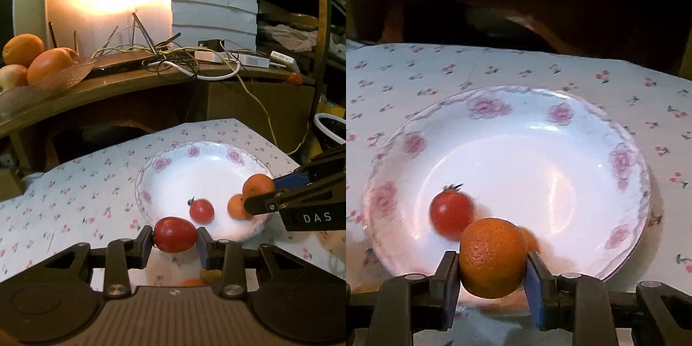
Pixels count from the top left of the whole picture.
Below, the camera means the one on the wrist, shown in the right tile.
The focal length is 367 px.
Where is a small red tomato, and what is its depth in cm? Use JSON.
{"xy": [451, 214], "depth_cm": 21.4}
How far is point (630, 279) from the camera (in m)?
0.203
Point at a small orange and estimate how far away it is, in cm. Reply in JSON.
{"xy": [492, 257], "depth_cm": 12.8}
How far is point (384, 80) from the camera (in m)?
0.367
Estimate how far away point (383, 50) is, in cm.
41.0
